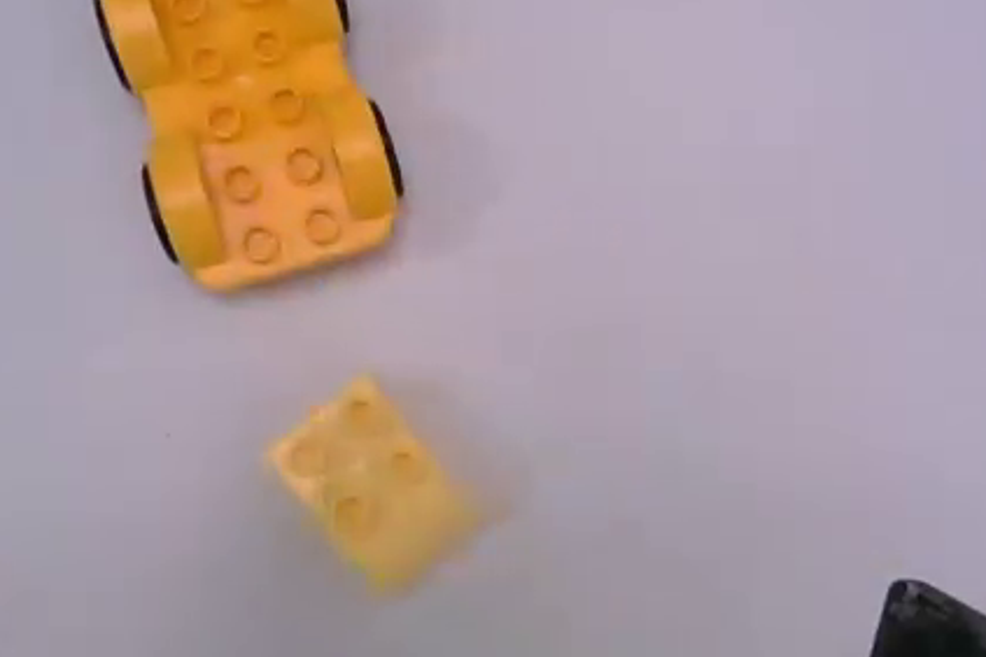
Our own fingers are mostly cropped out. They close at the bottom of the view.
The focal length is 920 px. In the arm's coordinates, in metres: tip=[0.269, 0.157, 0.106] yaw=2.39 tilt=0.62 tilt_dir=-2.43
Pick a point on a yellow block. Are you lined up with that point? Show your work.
Yellow block: at (376, 483)
Spot straight below the gripper: (394, 538)
Offset right in the image: about -0.005 m
Offset up in the image: about 0.012 m
Image right, in the arm's axes = (cos(yaw), sin(yaw)) = (cos(2.39), sin(2.39)) = (-0.731, 0.683)
Image up, in the arm's axes = (-sin(yaw), cos(yaw)) = (-0.683, -0.731)
Move = offset right * image right + offset up * image up = -0.005 * (-0.731, 0.683) + 0.012 * (-0.683, -0.731) = (-0.005, -0.012) m
Goal = tip + move = (0.269, 0.157) + (-0.005, -0.012) = (0.264, 0.145) m
Length of the move = sqrt((-0.005)^2 + (-0.012)^2) = 0.013 m
Lined up (within 0.02 m)? 0.013 < 0.02, so yes
